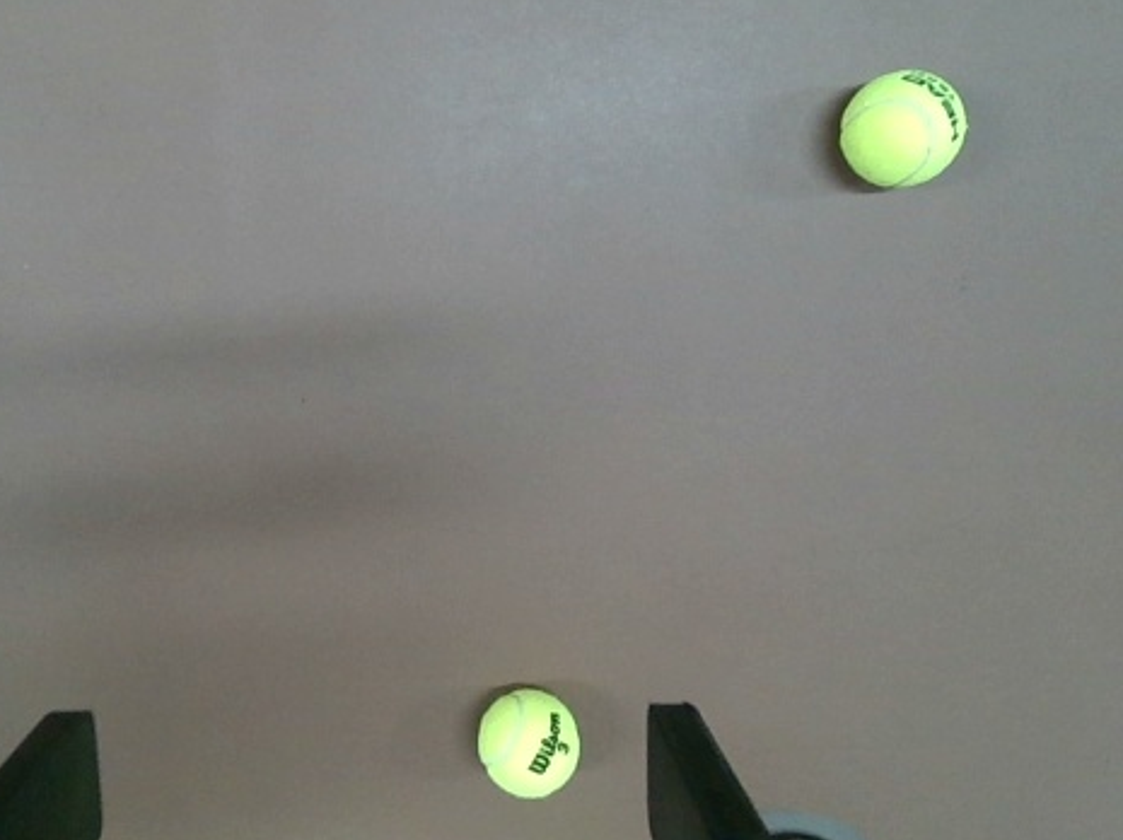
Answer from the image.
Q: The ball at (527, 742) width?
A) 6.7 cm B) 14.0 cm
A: A
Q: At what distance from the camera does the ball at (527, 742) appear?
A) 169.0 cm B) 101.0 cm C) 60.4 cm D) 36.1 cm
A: C
